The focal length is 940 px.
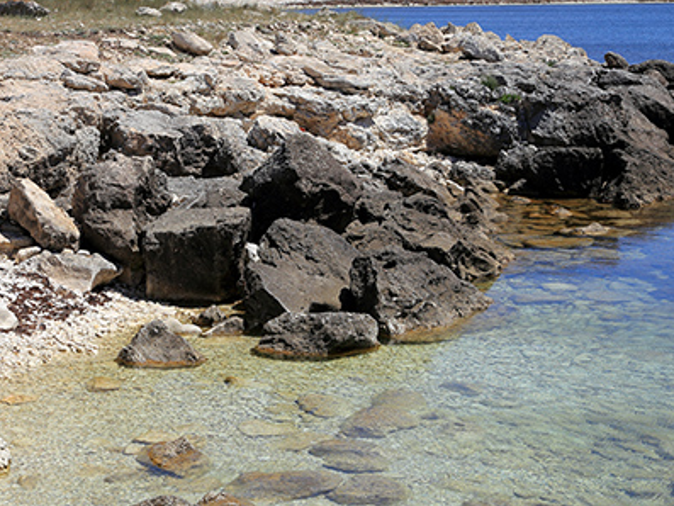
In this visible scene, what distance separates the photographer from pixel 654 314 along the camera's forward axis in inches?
666

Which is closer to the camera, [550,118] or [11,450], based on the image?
[11,450]

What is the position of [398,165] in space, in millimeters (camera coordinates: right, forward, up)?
(1426, 22225, 2052)

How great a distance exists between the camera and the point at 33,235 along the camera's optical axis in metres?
16.8

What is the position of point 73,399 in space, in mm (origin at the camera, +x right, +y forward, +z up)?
(-3539, 12522, -1973)

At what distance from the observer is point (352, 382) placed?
534 inches

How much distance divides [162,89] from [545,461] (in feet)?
46.7

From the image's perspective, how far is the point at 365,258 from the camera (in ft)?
52.4

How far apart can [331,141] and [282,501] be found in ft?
49.8

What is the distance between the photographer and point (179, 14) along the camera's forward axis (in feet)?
113

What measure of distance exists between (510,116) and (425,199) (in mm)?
10332

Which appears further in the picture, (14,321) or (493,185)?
(493,185)

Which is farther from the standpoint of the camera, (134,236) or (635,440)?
(134,236)

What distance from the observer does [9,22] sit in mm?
28718

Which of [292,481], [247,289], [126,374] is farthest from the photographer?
[247,289]

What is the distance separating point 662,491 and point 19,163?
1263 cm

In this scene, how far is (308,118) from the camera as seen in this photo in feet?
79.2

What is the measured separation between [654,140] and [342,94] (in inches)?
388

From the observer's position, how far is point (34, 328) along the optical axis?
14607 mm

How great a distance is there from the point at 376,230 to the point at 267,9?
77.8 feet

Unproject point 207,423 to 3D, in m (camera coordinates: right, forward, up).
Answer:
(-1.65, 11.93, -2.17)

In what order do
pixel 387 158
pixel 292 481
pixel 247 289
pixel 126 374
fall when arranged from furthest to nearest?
pixel 387 158
pixel 247 289
pixel 126 374
pixel 292 481

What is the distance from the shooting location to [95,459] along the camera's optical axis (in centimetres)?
1082
